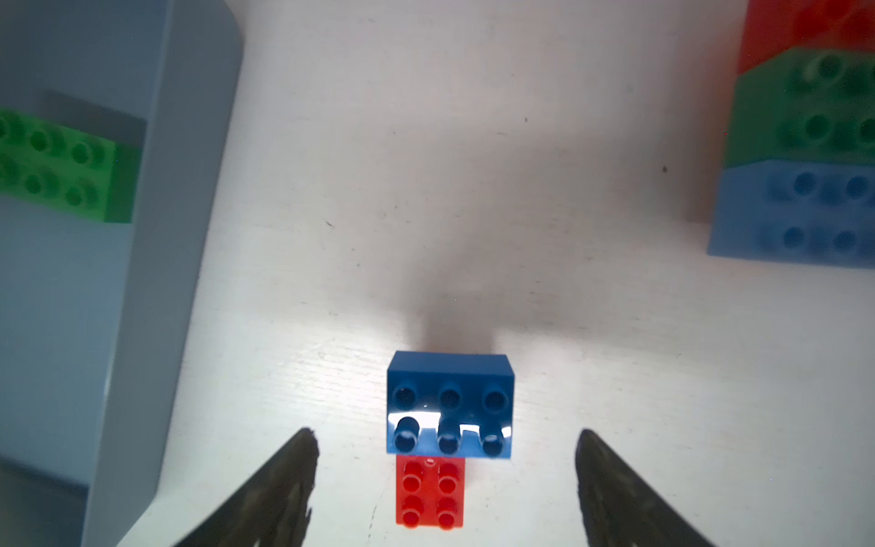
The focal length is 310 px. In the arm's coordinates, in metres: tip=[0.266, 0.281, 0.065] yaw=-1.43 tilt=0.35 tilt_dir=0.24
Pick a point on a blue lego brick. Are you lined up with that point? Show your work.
Blue lego brick: at (449, 407)
Going straight down, the gripper lands at: (442, 414)
Offset right in the picture ≈ 0.002 m
Offset up in the picture ≈ 0.003 m
Picture right, in the arm's axes = (cos(yaw), sin(yaw)) = (cos(-1.43), sin(-1.43)) = (0.140, -0.990)
Picture up, in the arm's axes = (-sin(yaw), cos(yaw)) = (0.990, 0.140)
Move = offset right × picture right + offset up × picture up = 0.002 × (0.140, -0.990) + 0.003 × (0.990, 0.140) = (0.003, -0.002) m
Goal = tip + move = (0.266, 0.281) + (0.003, -0.002) = (0.269, 0.279) m
Length of the move = √(0.003² + (-0.002)²) = 0.004 m
Lined up (within 0.02 m)? 0.004 < 0.02, so yes
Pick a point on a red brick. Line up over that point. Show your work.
Red brick: at (429, 492)
Going straight down, the gripper lands at: (442, 414)
Offset right in the picture ≈ -0.006 m
Offset up in the picture ≈ -0.049 m
Picture right, in the arm's axes = (cos(yaw), sin(yaw)) = (cos(-1.43), sin(-1.43)) = (0.140, -0.990)
Picture up, in the arm's axes = (-sin(yaw), cos(yaw)) = (0.990, 0.140)
Move = offset right × picture right + offset up × picture up = -0.006 × (0.140, -0.990) + (-0.049) × (0.990, 0.140) = (-0.049, -0.001) m
Goal = tip + move = (0.266, 0.281) + (-0.049, -0.001) = (0.217, 0.280) m
Length of the move = √((-0.049)² + (-0.001)²) = 0.049 m
Lined up before the move (within 0.02 m)? 0.049 ≥ 0.02, so no
